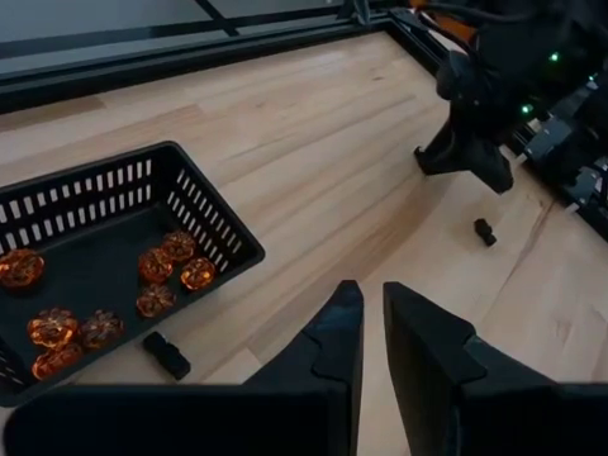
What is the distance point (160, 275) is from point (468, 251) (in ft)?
1.074

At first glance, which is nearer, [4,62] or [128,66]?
[128,66]

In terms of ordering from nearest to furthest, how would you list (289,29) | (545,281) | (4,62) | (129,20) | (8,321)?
(8,321) < (545,281) < (289,29) < (4,62) < (129,20)

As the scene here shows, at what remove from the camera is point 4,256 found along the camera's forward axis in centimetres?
26.5

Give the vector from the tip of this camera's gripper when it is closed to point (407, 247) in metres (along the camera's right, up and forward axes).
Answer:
(0.087, 0.000, 0.310)

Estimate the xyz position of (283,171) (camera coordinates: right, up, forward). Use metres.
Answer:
(-0.020, 0.056, 0.411)

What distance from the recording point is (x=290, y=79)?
0.504 meters

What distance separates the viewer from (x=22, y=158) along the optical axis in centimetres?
31.7

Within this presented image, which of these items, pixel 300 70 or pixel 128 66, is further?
pixel 300 70

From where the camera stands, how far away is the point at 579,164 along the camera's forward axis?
0.577 metres

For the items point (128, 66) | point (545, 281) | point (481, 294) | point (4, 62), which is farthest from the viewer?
point (4, 62)

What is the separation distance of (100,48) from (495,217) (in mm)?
1679

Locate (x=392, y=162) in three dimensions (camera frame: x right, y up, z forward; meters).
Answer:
(0.107, 0.079, 0.489)

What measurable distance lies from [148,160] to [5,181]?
0.099 meters

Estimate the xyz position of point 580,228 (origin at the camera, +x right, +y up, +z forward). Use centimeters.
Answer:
(42.4, -0.1, 58.8)

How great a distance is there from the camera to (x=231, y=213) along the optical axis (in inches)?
11.40

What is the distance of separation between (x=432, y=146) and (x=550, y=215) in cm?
23.1

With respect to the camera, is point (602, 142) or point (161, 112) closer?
point (161, 112)

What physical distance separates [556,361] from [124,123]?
1.587 feet

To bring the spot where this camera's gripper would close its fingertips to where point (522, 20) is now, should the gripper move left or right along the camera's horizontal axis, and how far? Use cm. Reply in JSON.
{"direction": "right", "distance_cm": 16.2}

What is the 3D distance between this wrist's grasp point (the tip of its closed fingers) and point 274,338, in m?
0.215

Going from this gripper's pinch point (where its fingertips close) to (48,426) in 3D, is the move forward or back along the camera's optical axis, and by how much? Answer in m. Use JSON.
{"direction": "back", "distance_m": 0.072}

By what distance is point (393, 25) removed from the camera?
2.261 feet

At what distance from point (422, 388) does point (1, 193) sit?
25.7 cm

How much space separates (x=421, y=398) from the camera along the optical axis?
0.073m

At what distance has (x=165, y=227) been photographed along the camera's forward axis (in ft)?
1.068

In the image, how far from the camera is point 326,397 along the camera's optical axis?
0.036 meters
